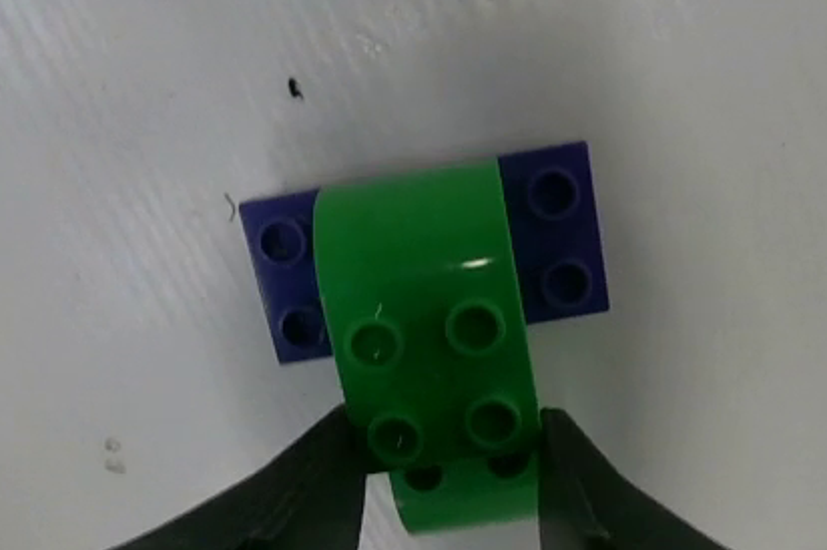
Query: Which of the green brick at pixel (416, 278) or the purple brick at pixel (555, 233) could be slid left, as the camera sees it, without getting any closer to the other?
Result: the green brick
Query: From the camera's view, which side of the green brick at pixel (416, 278) faces away from the purple brick at pixel (555, 233), left or right, so a sideways reach there won't hit the purple brick at pixel (555, 233)?
Result: left
